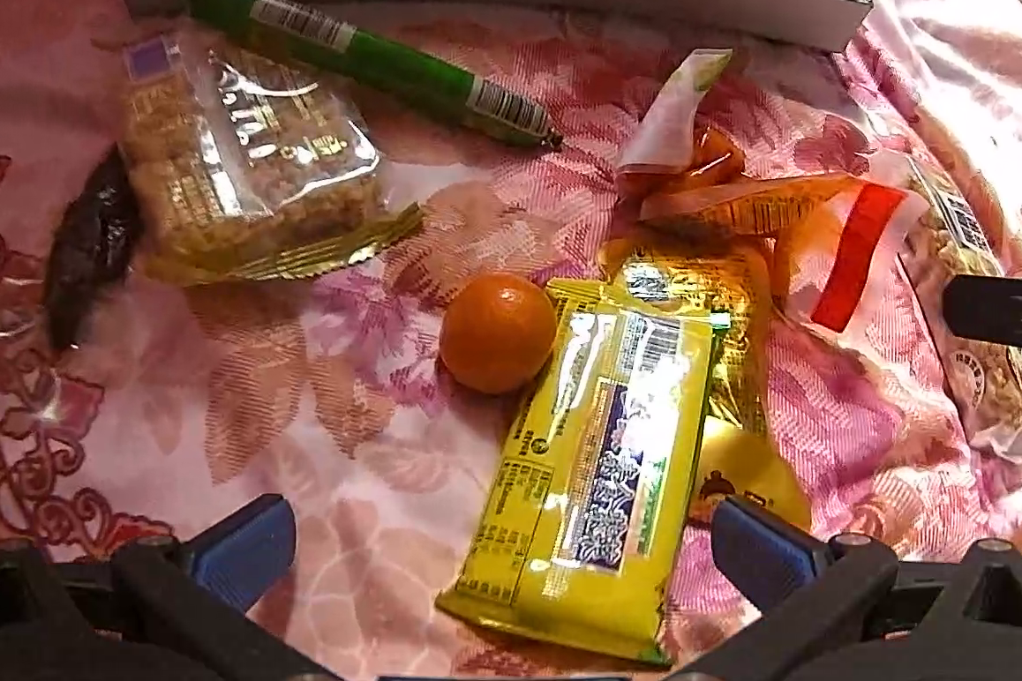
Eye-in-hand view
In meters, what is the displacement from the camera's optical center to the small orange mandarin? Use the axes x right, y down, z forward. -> [-0.001, -0.005, 0.172]
